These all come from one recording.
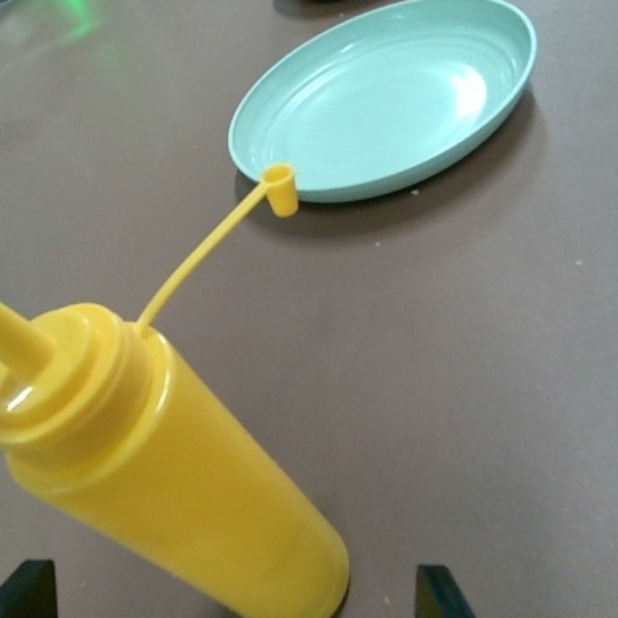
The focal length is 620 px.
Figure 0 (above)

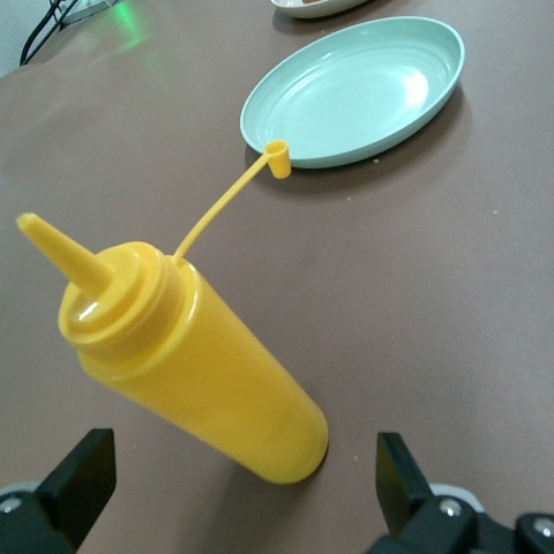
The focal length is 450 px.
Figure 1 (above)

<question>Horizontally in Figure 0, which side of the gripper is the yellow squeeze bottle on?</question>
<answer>left</answer>
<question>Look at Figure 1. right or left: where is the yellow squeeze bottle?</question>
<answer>left</answer>
